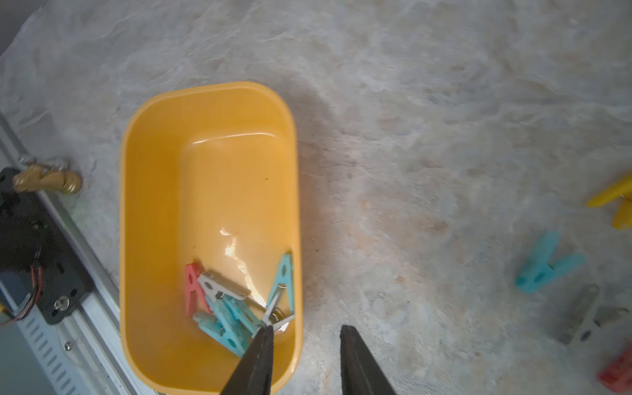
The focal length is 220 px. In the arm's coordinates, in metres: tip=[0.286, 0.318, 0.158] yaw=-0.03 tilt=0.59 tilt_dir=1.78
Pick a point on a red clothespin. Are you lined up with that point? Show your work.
Red clothespin: pixel (194, 292)
Spot straight below the gripper: (328, 275)
Gap right in the picture ≈ -0.151 m
Gap up in the picture ≈ -0.022 m
Picture right, in the arm's axes = (cos(yaw), sin(yaw)) = (cos(-0.03), sin(-0.03)) = (1.000, -0.030)
Picture up, in the arm's axes = (-sin(yaw), cos(yaw)) = (0.030, 1.000)
Move = gap right × picture right + gap up × picture up = -0.151 × (1.000, -0.030) + (-0.022) × (0.030, 1.000) = (-0.152, -0.017) m
New position = tip + move = (0.286, 0.318) + (-0.152, -0.017) = (0.134, 0.301) m
Distance to move = √((-0.152)² + (-0.017)²) = 0.153 m
Lined up (within 0.02 m)? 0.153 ≥ 0.02, so no
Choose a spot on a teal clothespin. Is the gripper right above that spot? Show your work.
Teal clothespin: pixel (538, 273)
Spot straight below the gripper: (328, 275)
Gap right in the picture ≈ 0.190 m
Gap up in the picture ≈ 0.010 m
Picture right, in the arm's axes = (cos(yaw), sin(yaw)) = (cos(-0.03), sin(-0.03)) = (1.000, -0.030)
Picture up, in the arm's axes = (-sin(yaw), cos(yaw)) = (0.030, 1.000)
Move = gap right × picture right + gap up × picture up = 0.190 × (1.000, -0.030) + 0.010 × (0.030, 1.000) = (0.190, 0.004) m
New position = tip + move = (0.286, 0.318) + (0.190, 0.004) = (0.476, 0.322) m
Distance to move = √(0.190² + 0.004²) = 0.190 m
Lined up (within 0.02 m)? 0.190 ≥ 0.02, so no
